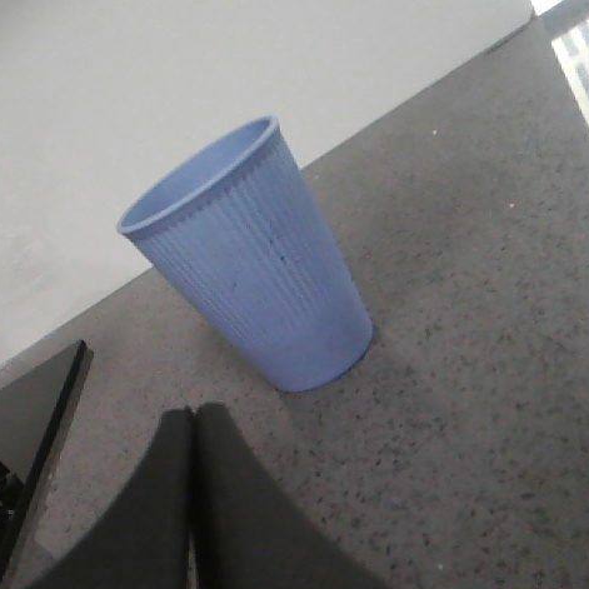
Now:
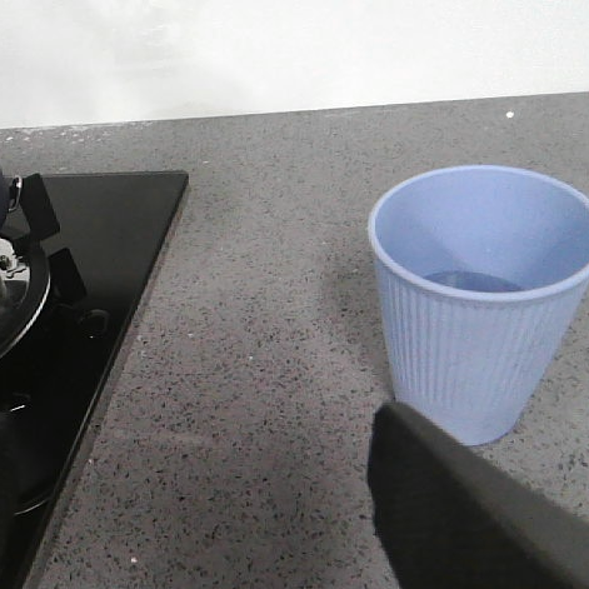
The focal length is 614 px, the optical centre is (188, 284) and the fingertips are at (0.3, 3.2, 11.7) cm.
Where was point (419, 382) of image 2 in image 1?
[238, 328]
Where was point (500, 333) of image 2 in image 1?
[232, 227]
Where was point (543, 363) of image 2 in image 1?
[315, 248]
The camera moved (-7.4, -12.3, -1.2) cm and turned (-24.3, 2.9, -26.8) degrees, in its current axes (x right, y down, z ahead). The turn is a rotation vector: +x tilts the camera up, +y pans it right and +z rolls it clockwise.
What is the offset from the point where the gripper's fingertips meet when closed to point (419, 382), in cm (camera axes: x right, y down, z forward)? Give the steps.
In image 1: (238, 328)
Lens distortion: small
Without the rotation = (238, 328) rotated by (24.3, -2.9, 26.8) degrees = (246, 81)
Disparity in y = 81 - 382 = -301 px
Pixels from centre = 81 - 284 = -203 px
Depth = (focal length · move down - pixels from centre · move ahead) / disparity = (614 · (-12.3) - (-203) · (-1.2)) / (-301) = (-7552.2 - 243.6) / (-301) = -7795.8 / (-301) = 25.9 cm
Right of the camera = (x - centre x) · depth / focal length = (419 - 188) · 25.9 / 614 = 9.7 cm
Down from the camera = (y - centre y) · depth / focal length = (382 - 284) · 25.9 / 614 = 4.1 cm
From the fingertips = (right, down, depth) - fingertips = (9.7, 4.1, 25.9) - (0.3, 3.2, 11.7) = (9.4, 0.9, 14.2) cm
Between the fingers? no
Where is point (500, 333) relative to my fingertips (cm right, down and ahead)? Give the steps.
In image 1: (232, 227)
Lens distortion: small
Without the rotation = (232, 227) rotated by (24.3, -2.9, 26.8) degrees = (295, -29)
Disparity in y = -29 - 333 = -362 px
Pixels from centre = -29 - 284 = -313 px
Depth = (focal length · move down - pixels from centre · move ahead) / disparity = (614 · (-12.3) - (-313) · (-1.2)) / (-362) = (-7552.2 - 375.6) / (-362) = -7927.8 / (-362) = 21.9 cm
Right of the camera = (x - centre x) · depth / focal length = (500 - 188) · 21.9 / 614 = 11.1 cm
Down from the camera = (y - centre y) · depth / focal length = (333 - 284) · 21.9 / 614 = 1.7 cm
From the fingertips = (right, down, depth) - fingertips = (11.1, 1.7, 21.9) - (0.3, 3.2, 11.7) = (10.8, -1.5, 10.2) cm
Between the fingers? no
